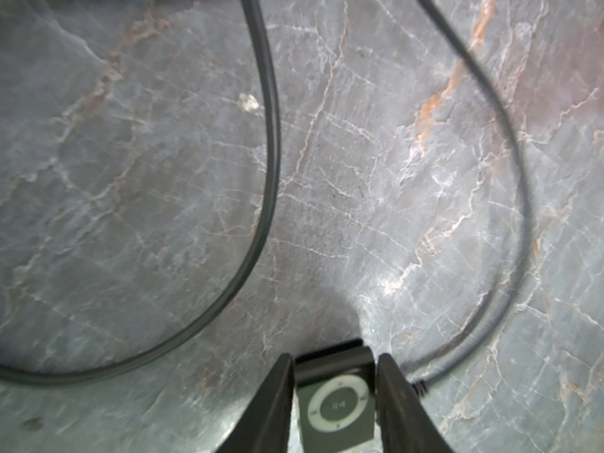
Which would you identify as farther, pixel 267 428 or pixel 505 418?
pixel 505 418

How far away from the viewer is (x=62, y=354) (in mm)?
93

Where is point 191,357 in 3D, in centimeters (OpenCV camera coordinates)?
(-4.0, 4.5, 9.8)

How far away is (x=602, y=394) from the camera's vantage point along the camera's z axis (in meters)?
0.133

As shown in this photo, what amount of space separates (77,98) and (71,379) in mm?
85

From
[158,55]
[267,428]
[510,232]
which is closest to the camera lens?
[267,428]

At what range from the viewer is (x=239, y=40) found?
0.093 m

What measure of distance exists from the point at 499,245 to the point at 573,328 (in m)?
0.073

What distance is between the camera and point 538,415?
12.6 cm

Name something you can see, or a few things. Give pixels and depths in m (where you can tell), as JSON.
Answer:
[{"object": "table", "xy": [159, 196], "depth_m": 0.093}, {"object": "black cable", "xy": [526, 220]}]

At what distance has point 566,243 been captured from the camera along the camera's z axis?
0.122m

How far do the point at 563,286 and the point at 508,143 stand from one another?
8.3cm

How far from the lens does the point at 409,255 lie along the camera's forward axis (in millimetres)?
108

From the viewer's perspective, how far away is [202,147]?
0.094 meters

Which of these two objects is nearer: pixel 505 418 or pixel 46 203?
pixel 46 203

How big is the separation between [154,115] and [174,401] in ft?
0.311

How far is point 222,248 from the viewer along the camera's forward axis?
3.83 inches

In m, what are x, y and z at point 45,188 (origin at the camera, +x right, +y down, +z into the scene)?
(-0.079, -0.011, 0.089)
